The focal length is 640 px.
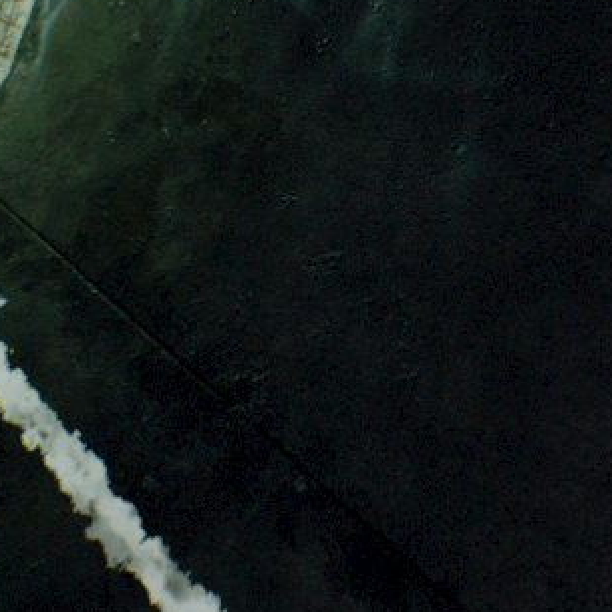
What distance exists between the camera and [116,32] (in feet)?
9.12

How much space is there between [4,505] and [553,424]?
1774mm

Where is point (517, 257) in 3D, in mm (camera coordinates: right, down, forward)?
(557, -133, 1620)

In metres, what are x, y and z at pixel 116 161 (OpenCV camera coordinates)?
(-0.79, -0.63, 2.73)

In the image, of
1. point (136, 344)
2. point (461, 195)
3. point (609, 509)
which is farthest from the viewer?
point (136, 344)

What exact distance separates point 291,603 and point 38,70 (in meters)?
2.69

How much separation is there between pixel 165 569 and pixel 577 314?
134 cm

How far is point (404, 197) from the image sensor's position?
1.84m

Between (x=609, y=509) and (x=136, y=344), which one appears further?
(x=136, y=344)

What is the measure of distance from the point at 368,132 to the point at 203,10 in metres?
0.97

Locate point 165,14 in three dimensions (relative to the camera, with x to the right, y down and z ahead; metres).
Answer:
(-0.58, -1.21, 2.53)

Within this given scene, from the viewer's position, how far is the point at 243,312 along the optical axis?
2.19 m

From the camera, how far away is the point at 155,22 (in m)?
2.58

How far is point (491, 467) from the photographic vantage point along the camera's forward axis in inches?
65.1

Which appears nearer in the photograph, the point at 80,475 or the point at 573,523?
the point at 573,523

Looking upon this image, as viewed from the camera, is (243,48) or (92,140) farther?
(92,140)

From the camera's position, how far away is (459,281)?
1.73m

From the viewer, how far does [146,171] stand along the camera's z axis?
2.60 meters

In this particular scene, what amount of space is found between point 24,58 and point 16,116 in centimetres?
32

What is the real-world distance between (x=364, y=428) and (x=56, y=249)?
162 centimetres

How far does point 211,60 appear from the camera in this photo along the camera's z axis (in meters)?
2.37

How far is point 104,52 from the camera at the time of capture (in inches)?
112

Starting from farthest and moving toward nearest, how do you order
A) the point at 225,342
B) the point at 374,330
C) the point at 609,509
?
the point at 225,342
the point at 374,330
the point at 609,509
